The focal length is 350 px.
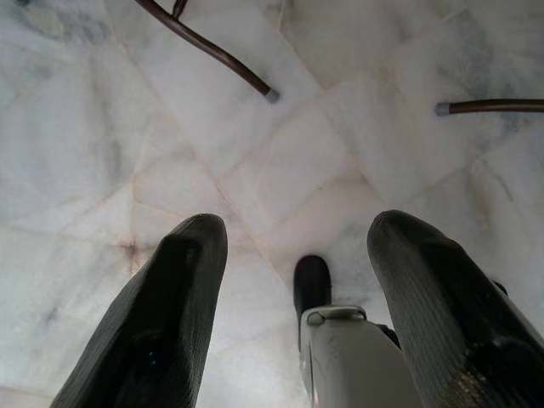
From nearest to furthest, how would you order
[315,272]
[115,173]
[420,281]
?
[420,281] < [315,272] < [115,173]

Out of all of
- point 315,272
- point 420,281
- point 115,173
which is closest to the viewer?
point 420,281

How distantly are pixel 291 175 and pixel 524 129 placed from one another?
475mm

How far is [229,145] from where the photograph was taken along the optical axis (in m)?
0.72

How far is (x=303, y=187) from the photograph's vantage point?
2.284ft

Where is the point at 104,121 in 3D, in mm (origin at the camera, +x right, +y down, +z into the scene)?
(-369, -182, 752)

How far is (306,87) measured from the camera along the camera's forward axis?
72.0 centimetres

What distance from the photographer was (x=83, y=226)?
730 mm

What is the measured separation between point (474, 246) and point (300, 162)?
0.38 metres

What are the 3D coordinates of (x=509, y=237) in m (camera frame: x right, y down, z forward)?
(0.455, 0.064, 0.663)

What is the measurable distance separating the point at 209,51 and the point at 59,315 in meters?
0.61

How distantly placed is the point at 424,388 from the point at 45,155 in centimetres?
88.1

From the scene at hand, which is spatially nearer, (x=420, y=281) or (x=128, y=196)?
(x=420, y=281)

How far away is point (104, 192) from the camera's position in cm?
73.3

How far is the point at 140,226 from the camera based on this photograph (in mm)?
718

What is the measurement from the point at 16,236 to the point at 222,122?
50.6 cm

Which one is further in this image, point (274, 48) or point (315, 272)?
point (274, 48)

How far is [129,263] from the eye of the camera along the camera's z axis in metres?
0.71

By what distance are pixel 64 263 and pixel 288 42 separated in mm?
667

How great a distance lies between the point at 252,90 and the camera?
2.384 feet

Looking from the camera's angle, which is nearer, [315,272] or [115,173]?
[315,272]

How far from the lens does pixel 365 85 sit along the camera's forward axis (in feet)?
2.34

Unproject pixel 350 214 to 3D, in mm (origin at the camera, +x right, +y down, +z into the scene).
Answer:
(151, 20, 683)
